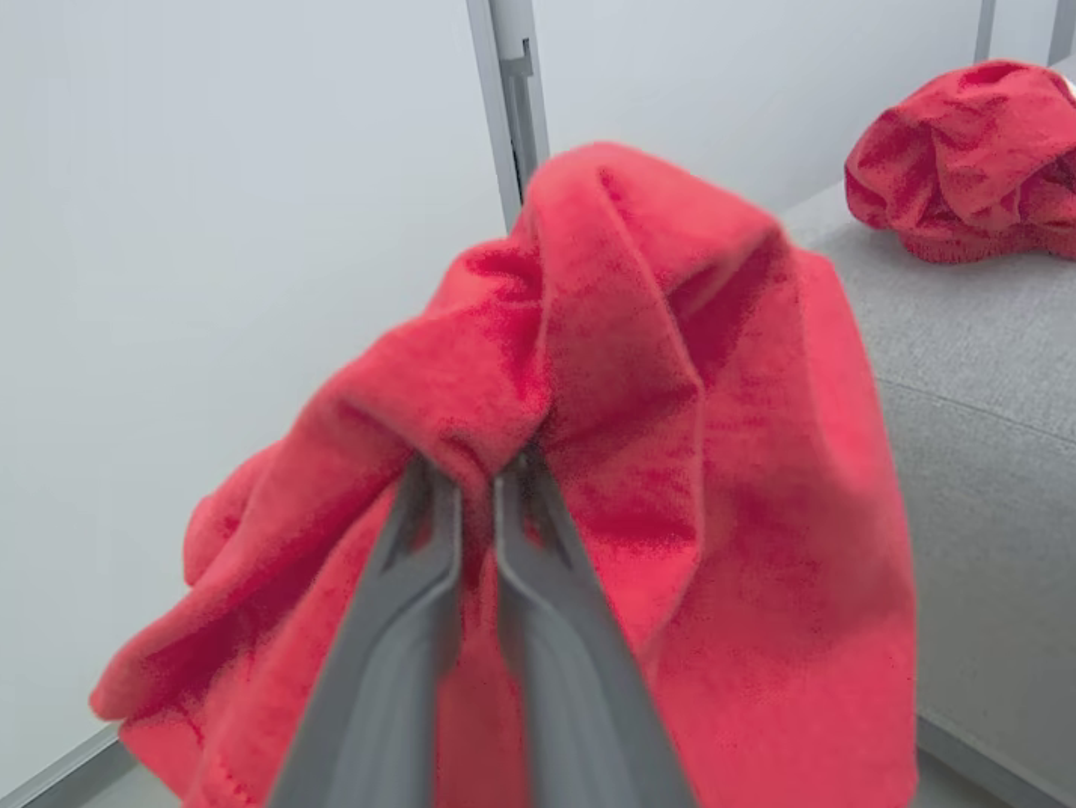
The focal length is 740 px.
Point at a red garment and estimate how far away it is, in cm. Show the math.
Position in the image: (983, 169)
Opposite edges: (991, 61), (995, 253)
Apparent size = √((995 − 991)² + (253 − 61)²) = 192 px
True size ≈ 11.4 cm
Depth = focal length × true size / apparent size = 740 × 11.4 / 192 = 43.9 cm
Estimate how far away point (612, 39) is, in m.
0.785
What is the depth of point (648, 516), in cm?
9.9
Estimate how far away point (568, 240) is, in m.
0.091
